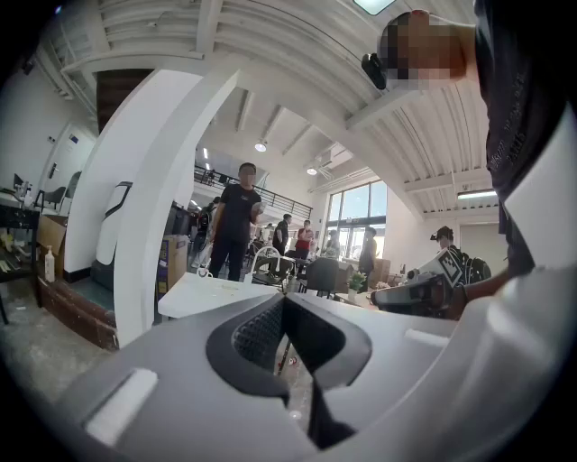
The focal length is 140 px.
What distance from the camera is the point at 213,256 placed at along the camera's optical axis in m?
1.354

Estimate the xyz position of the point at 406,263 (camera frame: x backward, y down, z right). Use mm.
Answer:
(-3300, 1057, 3594)

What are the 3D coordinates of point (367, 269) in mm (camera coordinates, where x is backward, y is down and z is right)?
(-2498, 824, 1631)

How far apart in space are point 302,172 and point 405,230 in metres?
5.796

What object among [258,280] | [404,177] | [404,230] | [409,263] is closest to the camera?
[258,280]

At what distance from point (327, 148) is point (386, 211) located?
11.275 feet

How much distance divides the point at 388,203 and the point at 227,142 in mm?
7501

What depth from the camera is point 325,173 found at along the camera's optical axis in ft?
21.617

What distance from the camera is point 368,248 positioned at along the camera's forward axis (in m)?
2.624

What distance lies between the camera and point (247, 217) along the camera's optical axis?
1.442m

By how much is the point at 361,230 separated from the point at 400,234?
175.9 cm

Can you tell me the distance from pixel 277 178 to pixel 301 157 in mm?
1728

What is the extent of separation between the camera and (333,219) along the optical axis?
278.21 inches

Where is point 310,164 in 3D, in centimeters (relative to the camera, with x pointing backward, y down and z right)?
(-671.9, -339.8, 120.5)

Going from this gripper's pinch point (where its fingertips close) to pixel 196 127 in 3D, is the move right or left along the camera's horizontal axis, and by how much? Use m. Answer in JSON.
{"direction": "left", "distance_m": 0.648}

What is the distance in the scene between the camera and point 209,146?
17.909ft

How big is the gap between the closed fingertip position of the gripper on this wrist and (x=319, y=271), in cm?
159.3

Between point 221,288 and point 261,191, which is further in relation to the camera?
point 261,191

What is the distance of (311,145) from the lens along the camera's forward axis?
595.6 centimetres

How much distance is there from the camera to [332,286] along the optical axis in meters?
1.610

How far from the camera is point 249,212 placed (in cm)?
144.6

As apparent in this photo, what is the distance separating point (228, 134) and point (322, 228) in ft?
22.157

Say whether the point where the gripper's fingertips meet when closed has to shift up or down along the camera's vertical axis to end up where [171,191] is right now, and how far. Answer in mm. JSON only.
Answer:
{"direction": "up", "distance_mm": 309}

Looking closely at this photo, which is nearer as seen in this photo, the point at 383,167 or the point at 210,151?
the point at 383,167

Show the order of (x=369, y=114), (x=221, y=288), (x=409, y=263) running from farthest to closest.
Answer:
(x=409, y=263)
(x=369, y=114)
(x=221, y=288)

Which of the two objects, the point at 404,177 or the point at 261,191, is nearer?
the point at 404,177

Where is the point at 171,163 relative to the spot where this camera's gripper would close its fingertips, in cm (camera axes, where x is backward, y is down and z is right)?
(-51.6, -44.8, -70.5)
